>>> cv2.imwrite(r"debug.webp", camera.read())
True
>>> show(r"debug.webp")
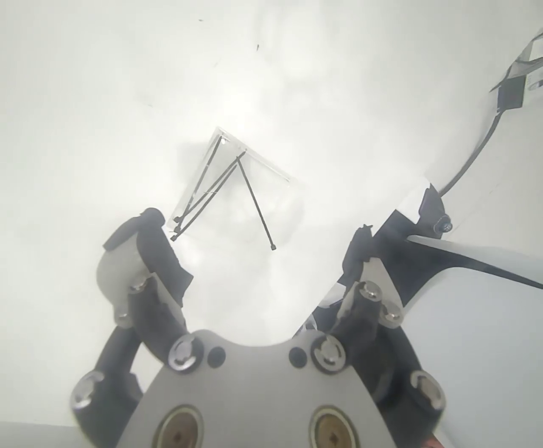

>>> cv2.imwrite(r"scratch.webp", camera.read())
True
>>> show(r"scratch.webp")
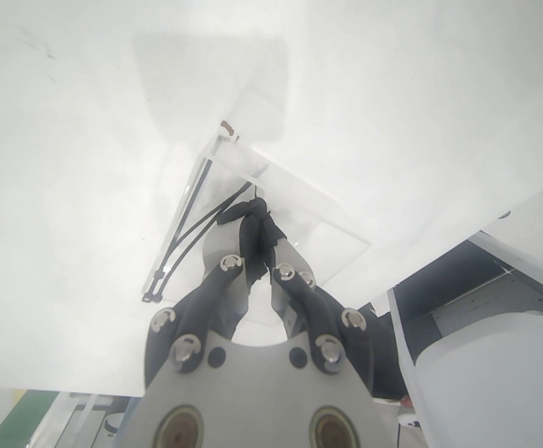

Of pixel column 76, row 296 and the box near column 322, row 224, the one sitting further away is pixel column 76, row 296.
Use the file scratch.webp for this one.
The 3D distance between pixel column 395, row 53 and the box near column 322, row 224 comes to 9.5cm.
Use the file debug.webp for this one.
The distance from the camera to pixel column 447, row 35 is 17.6cm.
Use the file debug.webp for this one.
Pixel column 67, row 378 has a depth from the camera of 25.0cm.
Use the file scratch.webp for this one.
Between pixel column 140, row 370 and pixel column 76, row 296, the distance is 17.6cm.
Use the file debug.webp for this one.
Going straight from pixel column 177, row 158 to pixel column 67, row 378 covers 32.7cm.
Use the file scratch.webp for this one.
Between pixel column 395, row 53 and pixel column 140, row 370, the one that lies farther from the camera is pixel column 140, row 370.
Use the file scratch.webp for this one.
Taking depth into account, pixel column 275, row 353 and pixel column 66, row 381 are 40.8cm apart.
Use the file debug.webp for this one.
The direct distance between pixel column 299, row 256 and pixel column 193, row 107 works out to 19.4cm.
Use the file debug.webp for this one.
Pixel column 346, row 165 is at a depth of 20.7cm.
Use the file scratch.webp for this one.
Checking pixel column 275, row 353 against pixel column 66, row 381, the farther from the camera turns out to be pixel column 66, row 381.
